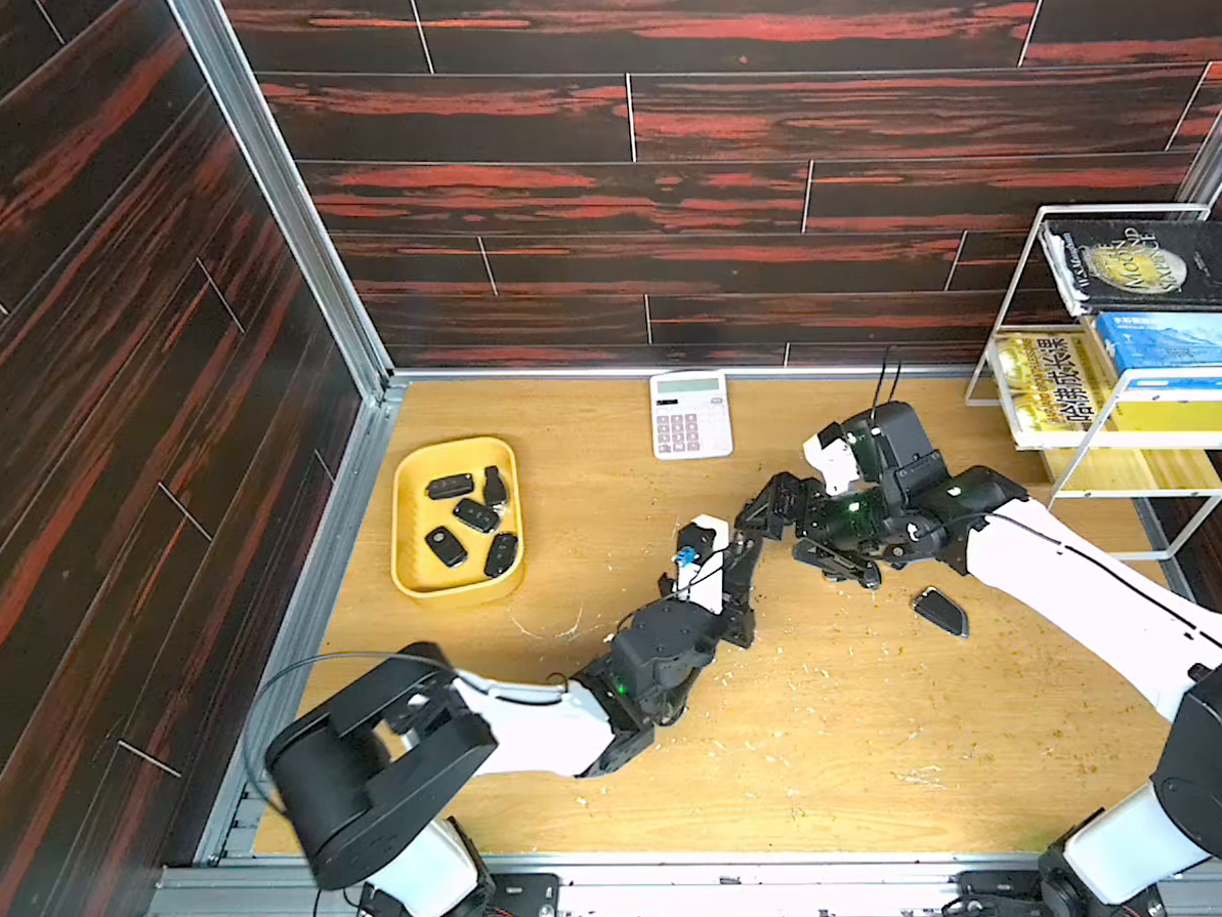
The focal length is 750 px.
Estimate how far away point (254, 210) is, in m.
0.956
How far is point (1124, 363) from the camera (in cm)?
75.9
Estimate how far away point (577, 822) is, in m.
0.815
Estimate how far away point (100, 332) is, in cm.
69.9
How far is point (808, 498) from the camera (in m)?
0.733
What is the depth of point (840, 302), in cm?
115.8
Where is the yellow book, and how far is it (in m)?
(1055, 380), 0.960 m
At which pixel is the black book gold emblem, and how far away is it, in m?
(1104, 264), 0.854 m
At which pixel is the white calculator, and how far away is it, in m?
(691, 411), 1.160 m
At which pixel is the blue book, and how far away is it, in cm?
(1131, 342), 77.9 cm
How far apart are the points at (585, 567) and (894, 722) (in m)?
0.436
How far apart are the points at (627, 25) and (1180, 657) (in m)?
0.794
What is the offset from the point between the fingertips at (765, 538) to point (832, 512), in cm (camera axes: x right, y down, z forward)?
5.6, -3.6, -9.8
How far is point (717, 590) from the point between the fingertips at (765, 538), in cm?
11.9
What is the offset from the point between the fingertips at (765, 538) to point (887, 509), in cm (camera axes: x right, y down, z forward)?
9.8, -4.3, -14.4
